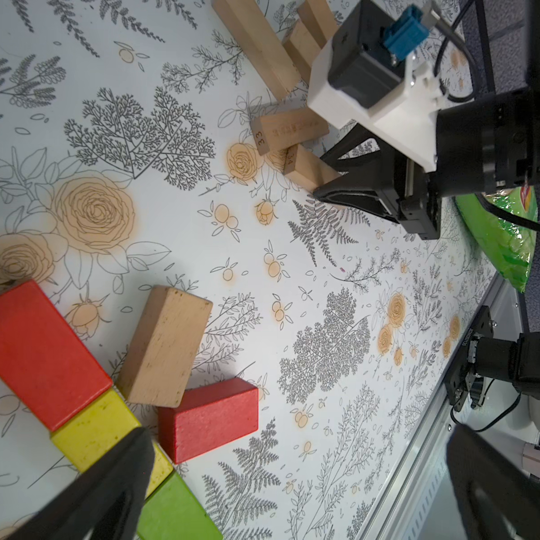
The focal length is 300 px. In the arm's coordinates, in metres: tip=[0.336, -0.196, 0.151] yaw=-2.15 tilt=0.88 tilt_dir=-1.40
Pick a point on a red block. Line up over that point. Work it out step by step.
Red block: at (16, 330)
Going straight down, the gripper lands at: (175, 375)
Gap right in the image: about -0.069 m
Gap up in the image: about 0.028 m
Image right, in the arm's axes = (cos(yaw), sin(yaw)) = (cos(-2.15), sin(-2.15)) = (-0.547, -0.837)
Image up, in the arm's axes = (-sin(yaw), cos(yaw)) = (0.837, -0.547)
Move = gap right * image right + gap up * image up = -0.069 * (-0.547, -0.837) + 0.028 * (0.837, -0.547) = (0.061, 0.042) m
Target = tip + move = (0.336, -0.196) + (0.061, 0.042) = (0.397, -0.154) m
Distance to move = sqrt(0.061^2 + 0.042^2) = 0.074 m
Lined up before moving (within 0.02 m)? 0.074 >= 0.02, so no
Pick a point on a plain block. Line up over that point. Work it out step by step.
Plain block: at (172, 323)
Going straight down, the gripper lands at: (175, 375)
Gap right in the image: about -0.004 m
Gap up in the image: about 0.027 m
Image right, in the arm's axes = (cos(yaw), sin(yaw)) = (cos(-2.15), sin(-2.15)) = (-0.547, -0.837)
Image up, in the arm's axes = (-sin(yaw), cos(yaw)) = (0.837, -0.547)
Move = gap right * image right + gap up * image up = -0.004 * (-0.547, -0.837) + 0.027 * (0.837, -0.547) = (0.025, -0.011) m
Target = tip + move = (0.336, -0.196) + (0.025, -0.011) = (0.361, -0.207) m
Distance to move = sqrt(0.025^2 + (-0.011)^2) = 0.027 m
Lined up before moving (within 0.02 m)? 0.027 >= 0.02, so no
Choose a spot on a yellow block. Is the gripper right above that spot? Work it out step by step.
Yellow block: at (103, 422)
Going straight down, the gripper lands at: (175, 375)
Gap right in the image: about -0.035 m
Gap up in the image: about -0.016 m
Image right, in the arm's axes = (cos(yaw), sin(yaw)) = (cos(-2.15), sin(-2.15)) = (-0.547, -0.837)
Image up, in the arm's axes = (-sin(yaw), cos(yaw)) = (0.837, -0.547)
Move = gap right * image right + gap up * image up = -0.035 * (-0.547, -0.837) + (-0.016) * (0.837, -0.547) = (0.006, 0.038) m
Target = tip + move = (0.336, -0.196) + (0.006, 0.038) = (0.342, -0.158) m
Distance to move = sqrt(0.006^2 + 0.038^2) = 0.038 m
Lined up (within 0.02 m)? 0.038 >= 0.02, so no
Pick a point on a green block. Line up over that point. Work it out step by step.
Green block: at (175, 518)
Going straight down, the gripper lands at: (175, 375)
Gap right in the image: about 0.003 m
Gap up in the image: about -0.076 m
Image right, in the arm's axes = (cos(yaw), sin(yaw)) = (cos(-2.15), sin(-2.15)) = (-0.547, -0.837)
Image up, in the arm's axes = (-sin(yaw), cos(yaw)) = (0.837, -0.547)
Move = gap right * image right + gap up * image up = 0.003 * (-0.547, -0.837) + (-0.076) * (0.837, -0.547) = (-0.065, 0.039) m
Target = tip + move = (0.336, -0.196) + (-0.065, 0.039) = (0.271, -0.157) m
Distance to move = sqrt((-0.065)^2 + 0.039^2) = 0.076 m
Lined up before moving (within 0.02 m)? 0.076 >= 0.02, so no
